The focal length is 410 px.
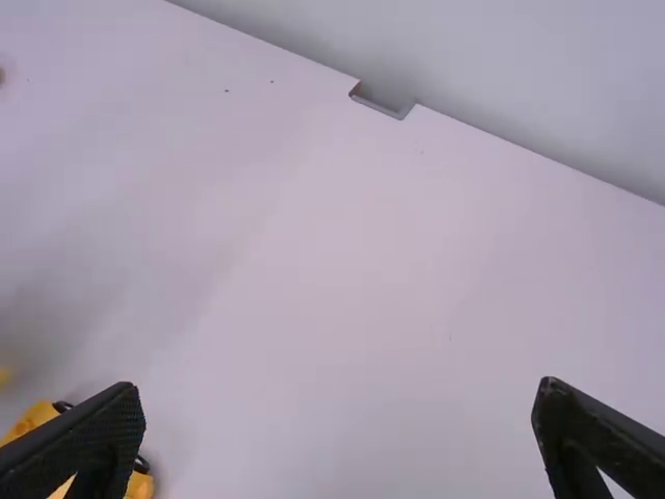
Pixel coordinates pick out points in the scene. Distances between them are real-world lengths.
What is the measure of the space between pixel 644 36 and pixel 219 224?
34.6 centimetres

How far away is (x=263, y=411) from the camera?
270mm

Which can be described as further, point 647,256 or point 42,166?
point 42,166

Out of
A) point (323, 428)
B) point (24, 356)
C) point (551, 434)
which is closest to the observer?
point (551, 434)

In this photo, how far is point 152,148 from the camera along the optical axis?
0.38m

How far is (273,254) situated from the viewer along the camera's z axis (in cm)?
32.8

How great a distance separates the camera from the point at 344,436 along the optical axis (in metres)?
0.26

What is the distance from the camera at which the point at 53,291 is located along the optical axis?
1.021ft

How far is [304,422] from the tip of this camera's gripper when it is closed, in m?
0.19

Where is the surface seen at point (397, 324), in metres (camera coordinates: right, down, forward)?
(0.047, 0.052, 0.300)

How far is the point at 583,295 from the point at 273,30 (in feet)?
1.42

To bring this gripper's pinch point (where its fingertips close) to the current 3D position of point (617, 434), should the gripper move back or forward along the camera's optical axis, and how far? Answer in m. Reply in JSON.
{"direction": "back", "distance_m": 0.028}

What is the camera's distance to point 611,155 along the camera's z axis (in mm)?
363

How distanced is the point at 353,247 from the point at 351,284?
3.3cm

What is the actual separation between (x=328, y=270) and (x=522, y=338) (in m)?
0.15

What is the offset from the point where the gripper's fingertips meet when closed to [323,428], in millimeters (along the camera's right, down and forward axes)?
(-7, 79, 170)

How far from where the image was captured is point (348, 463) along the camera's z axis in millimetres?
255

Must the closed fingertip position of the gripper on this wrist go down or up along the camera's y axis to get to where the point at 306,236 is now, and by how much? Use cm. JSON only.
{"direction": "up", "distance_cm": 4.9}

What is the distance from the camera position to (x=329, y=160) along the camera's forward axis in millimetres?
377

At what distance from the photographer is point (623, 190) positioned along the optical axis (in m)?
0.36

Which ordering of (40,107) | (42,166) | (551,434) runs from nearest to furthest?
1. (551,434)
2. (42,166)
3. (40,107)

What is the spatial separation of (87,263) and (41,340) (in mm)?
65

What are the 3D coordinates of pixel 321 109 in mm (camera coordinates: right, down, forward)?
(-12, -146, 412)

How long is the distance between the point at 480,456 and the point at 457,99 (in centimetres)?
32.7

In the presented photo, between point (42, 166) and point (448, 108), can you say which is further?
point (448, 108)

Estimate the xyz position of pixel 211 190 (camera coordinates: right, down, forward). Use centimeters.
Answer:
(-10.8, -5.6, 35.9)

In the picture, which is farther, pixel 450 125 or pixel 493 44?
pixel 450 125
